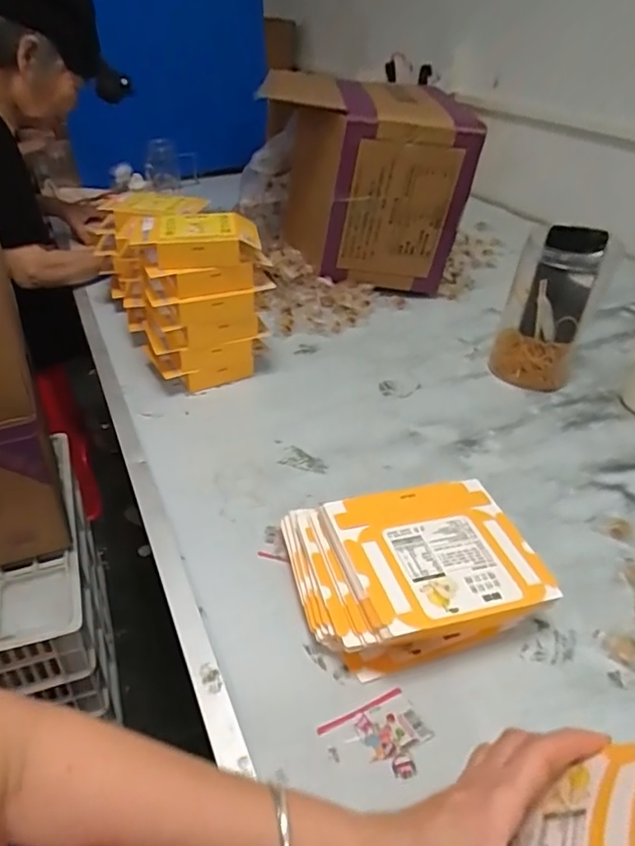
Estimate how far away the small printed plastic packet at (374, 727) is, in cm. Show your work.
Opposite edges: (333, 761), (420, 717)
True size ≈ 7.6 cm
Size in pixels = √((420 − 333)² + (761 − 717)²) = 97 px
Focal length ≈ 560 px
Depth = focal length × true size / size in pixels = 560 × 7.6 / 97 = 43.9 cm
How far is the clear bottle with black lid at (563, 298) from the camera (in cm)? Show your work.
Opposite edges: (582, 226), (516, 386)
True size ≈ 24.8 cm
Size in pixels = √((582 − 516)² + (386 − 226)²) = 173 px
Depth = focal length × true size / size in pixels = 560 × 24.8 / 173 = 80.3 cm
